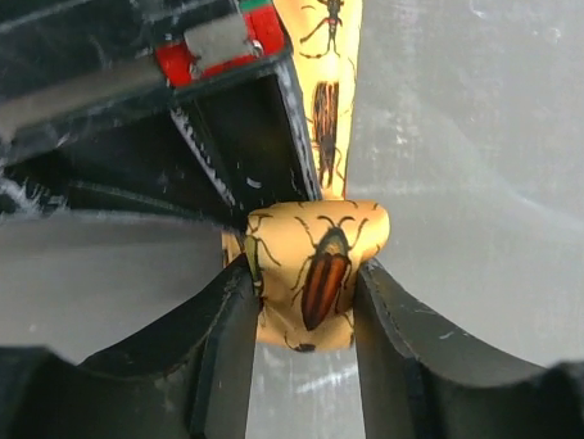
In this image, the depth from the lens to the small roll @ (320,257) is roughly 12.7 cm.
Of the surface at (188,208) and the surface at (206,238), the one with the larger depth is the surface at (206,238).
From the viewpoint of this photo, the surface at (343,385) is 18.6 cm away.
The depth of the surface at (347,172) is 16.6 cm.
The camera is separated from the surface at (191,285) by 17.3 cm.
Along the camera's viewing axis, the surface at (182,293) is 17.3 cm out.
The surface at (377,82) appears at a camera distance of 16.3 cm.
